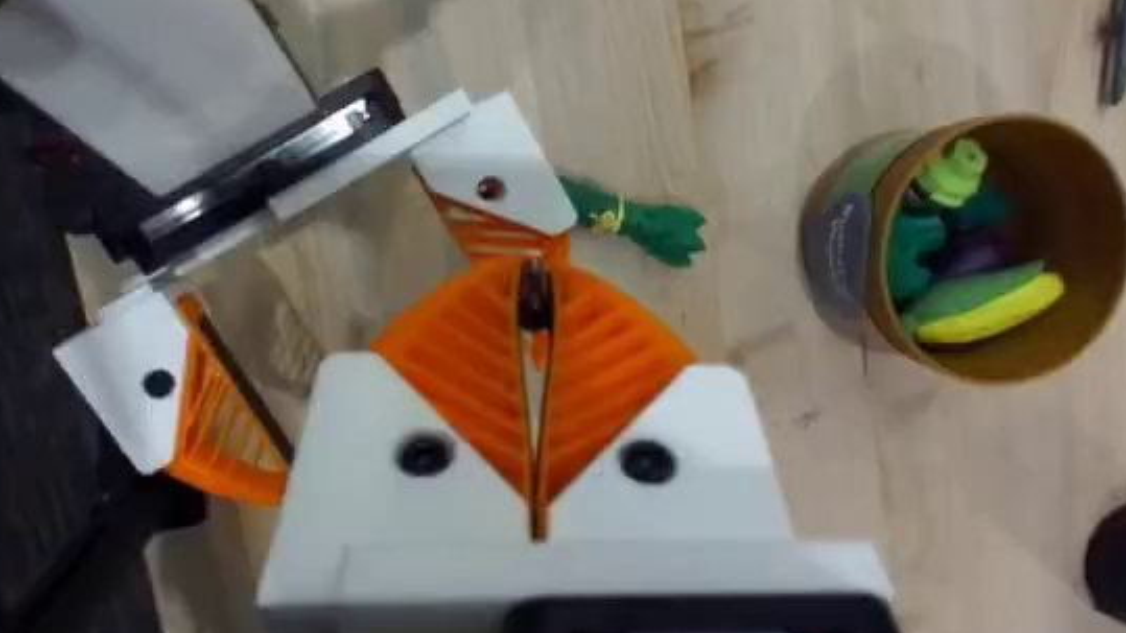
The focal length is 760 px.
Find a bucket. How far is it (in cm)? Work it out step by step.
Pixel: (1049, 170)
Endpoints: (951, 123), (983, 380)
Size in pixels = sqrt((983 - 951)^2 + (380 - 123)^2) = 259 px
Real size: about 13.8 cm
Distance = focal length * real size / size in pixels = 760 * 13.8 / 259 = 40.5 cm
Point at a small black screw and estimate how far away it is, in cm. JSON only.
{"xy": [644, 456], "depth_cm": 13.9}
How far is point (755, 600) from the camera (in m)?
0.098
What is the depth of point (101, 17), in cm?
16.9
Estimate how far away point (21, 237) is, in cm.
117.4
